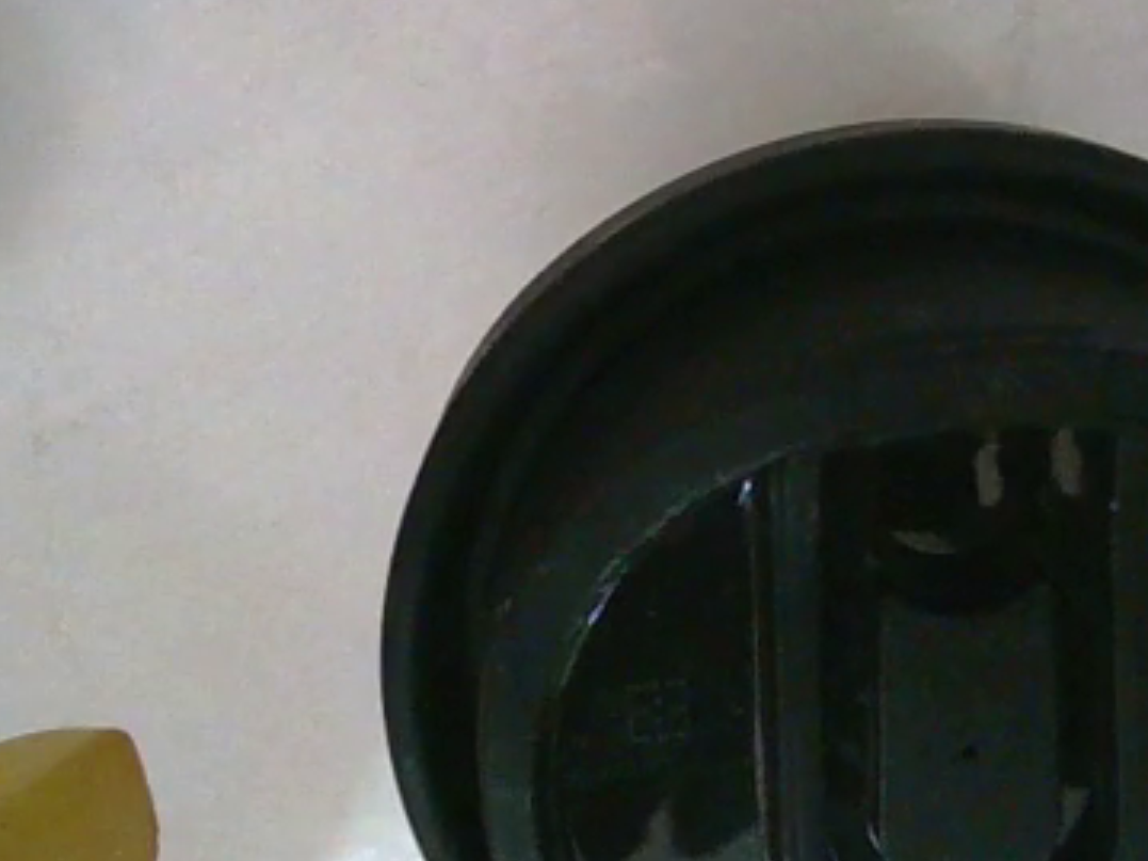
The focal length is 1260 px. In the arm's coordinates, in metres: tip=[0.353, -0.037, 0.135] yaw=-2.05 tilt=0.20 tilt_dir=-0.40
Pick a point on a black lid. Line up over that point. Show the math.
Black lid: pixel (922, 606)
Going straight down, the gripper lands at: (774, 747)
Offset right in the image ≈ 0.012 m
Offset up in the image ≈ 0.012 m
Image right, in the arm's axes = (cos(yaw), sin(yaw)) = (cos(-2.05), sin(-2.05)) = (-0.461, -0.887)
Image up, in the arm's axes = (-sin(yaw), cos(yaw)) = (0.887, -0.461)
Move = offset right · image right + offset up · image up = 0.012 · (-0.461, -0.887) + 0.012 · (0.887, -0.461) = (0.005, -0.016) m
Goal = tip + move = (0.353, -0.037) + (0.005, -0.016) = (0.358, -0.053) m
Distance to move = √(0.005² + (-0.016)²) = 0.017 m
Already lined up (within 0.02 m)? 0.017 < 0.02, so yes
